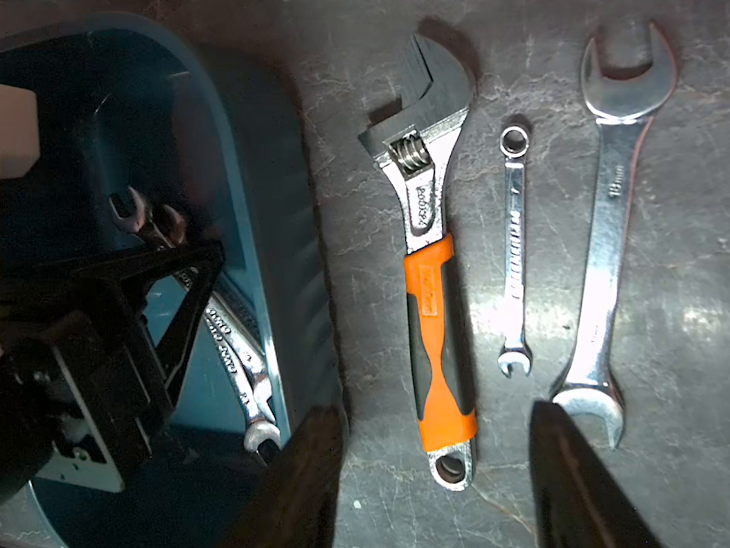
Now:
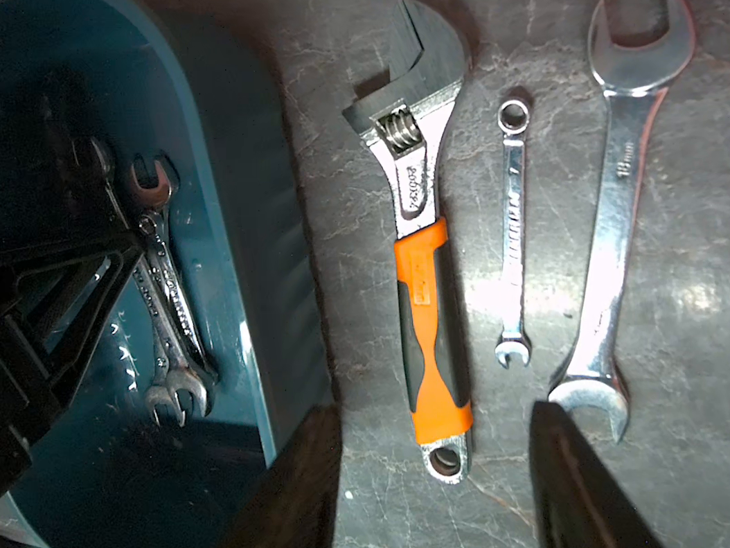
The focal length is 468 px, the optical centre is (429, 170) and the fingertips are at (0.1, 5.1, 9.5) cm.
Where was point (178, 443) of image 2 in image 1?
[193, 453]
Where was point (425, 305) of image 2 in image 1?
[433, 316]
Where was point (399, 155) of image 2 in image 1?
[410, 176]
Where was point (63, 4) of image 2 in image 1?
[112, 40]
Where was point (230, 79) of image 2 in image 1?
[259, 106]
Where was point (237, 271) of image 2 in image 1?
[262, 281]
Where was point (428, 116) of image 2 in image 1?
[436, 140]
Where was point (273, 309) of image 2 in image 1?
[293, 318]
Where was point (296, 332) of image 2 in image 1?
[312, 340]
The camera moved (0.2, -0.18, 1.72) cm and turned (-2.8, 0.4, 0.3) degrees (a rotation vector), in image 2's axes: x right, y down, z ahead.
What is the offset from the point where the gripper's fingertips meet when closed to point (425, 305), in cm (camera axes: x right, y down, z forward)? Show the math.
Same point in image 1: (433, 316)
Lens distortion: small
Without the rotation = (433, 316) rotated by (2.8, -0.4, -0.3) degrees = (430, 291)
Parallax in y = 291 - 305 = -14 px
Pixels from centre = 291 - 170 = 121 px
Depth = (focal length × move down - pixels from centre × move ahead) / parallax = (468 × (-0.18) - 121 × 1.72) / (-14) = (-84.24 - 208.12) / (-14) = -292.36 / (-14) = 20.9 cm
Right of the camera ≈ -0.2 cm
Down from the camera ≈ 5.6 cm
Offset = (right, down, depth) - fingertips = (-0.2, 5.6, 20.9) - (0.1, 5.1, 9.5) = (-0.3, 0.5, 11.4) cm
Would closing now pinch that exact spot? no
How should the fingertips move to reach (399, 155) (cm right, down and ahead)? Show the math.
Same point in image 1: (410, 176)
Lens distortion: small
Without the rotation = (410, 176) rotated by (2.8, -0.4, -0.3) degrees = (407, 153)
Parallax in x = 407 - 399 = 8 px, too small to triangulate
Depth by eye ≈ 19.2 cm
Right of the camera = (x - centre x) × depth / focal length = (399 - 429) × 19.2 / 468 = -1.2 cm
Down from the camera = (y - centre y) × depth / focal length = (155 - 170) × 19.2 / 468 = -0.6 cm
Offset = (right, down, depth) - fingertips = (-1.2, -0.6, 19.2) - (0.1, 5.1, 9.5) = (-1.3, -5.7, 9.7) cm
Would closing now pinch that exact spot? no
